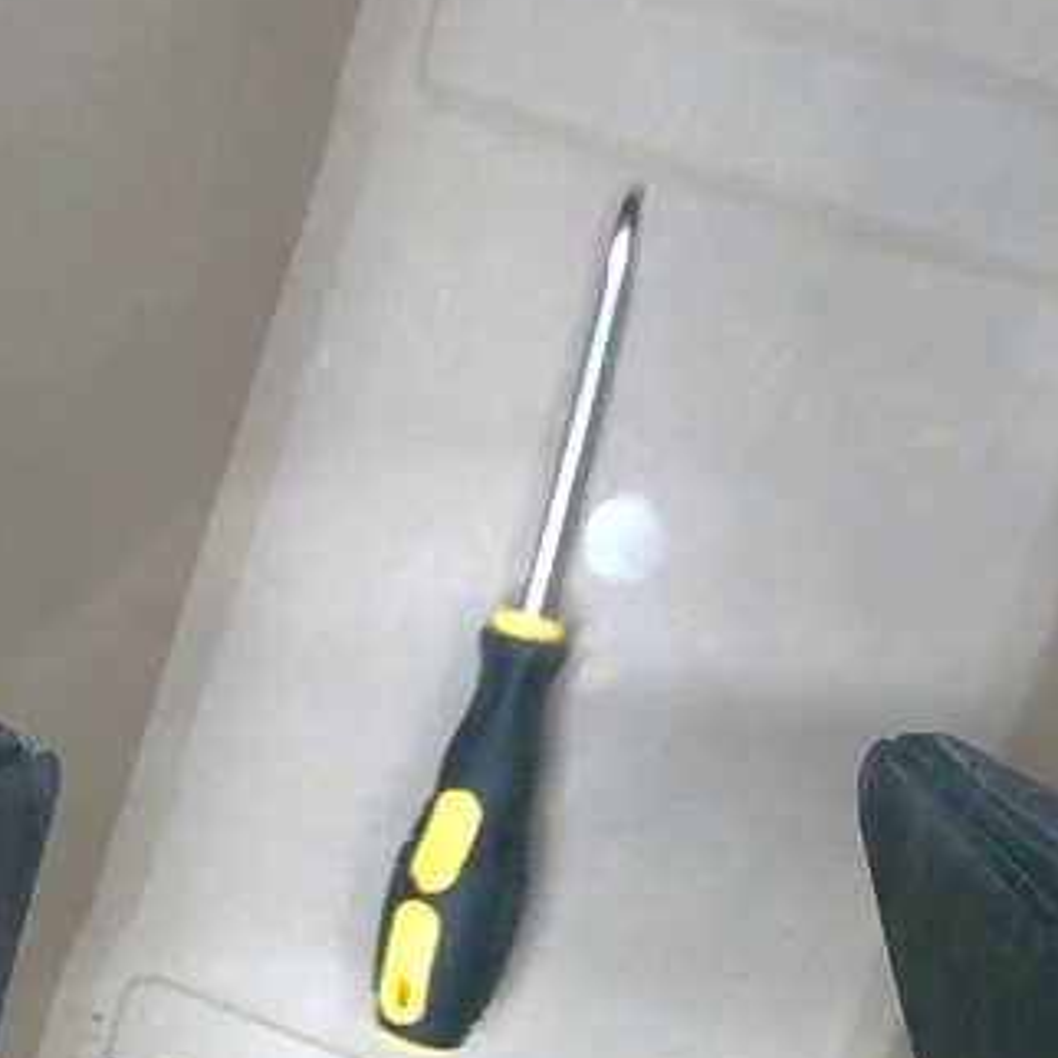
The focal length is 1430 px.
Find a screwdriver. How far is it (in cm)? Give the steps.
Pixel: (451, 908)
Edges: (417, 1049), (632, 188)
Size in pixels = √((632 − 417)² + (1049 − 188)²) = 887 px
Real size ≈ 20.2 cm
Distance = focal length × real size ÷ size in pixels = 1430 × 20.2 ÷ 887 = 32.6 cm
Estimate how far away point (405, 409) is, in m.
0.335
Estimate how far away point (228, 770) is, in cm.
34.9
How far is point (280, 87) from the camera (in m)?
0.300
